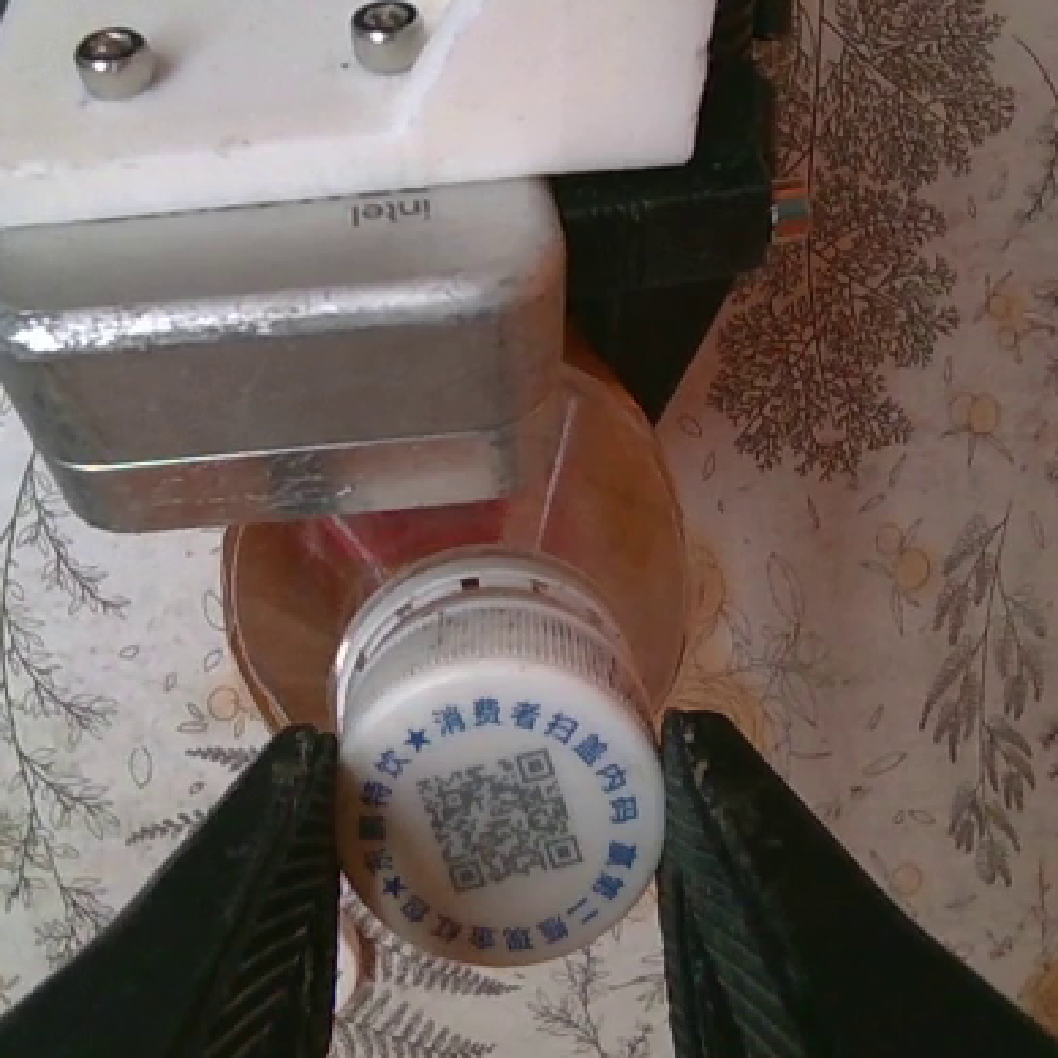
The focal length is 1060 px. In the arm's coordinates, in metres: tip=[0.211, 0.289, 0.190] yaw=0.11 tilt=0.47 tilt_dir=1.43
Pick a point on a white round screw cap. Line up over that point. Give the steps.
White round screw cap: at (496, 809)
Spot straight below the gripper: (494, 769)
Error right in the picture: about -0.001 m
Error up in the picture: about -0.002 m
Picture right, in the arm's axes = (cos(yaw), sin(yaw)) = (cos(0.11), sin(0.11)) = (0.994, 0.110)
Picture up, in the arm's axes = (-sin(yaw), cos(yaw)) = (-0.110, 0.994)
Move = error right * picture right + error up * picture up = -0.001 * (0.994, 0.110) + (-0.002) * (-0.110, 0.994) = (-0.001, -0.002) m
Target = tip + move = (0.211, 0.289) + (-0.001, -0.002) = (0.210, 0.287) m
Distance to move = sqrt((-0.001)^2 + (-0.002)^2) = 0.002 m
Lined up to begin with (within 0.02 m)? 0.002 < 0.02, so yes
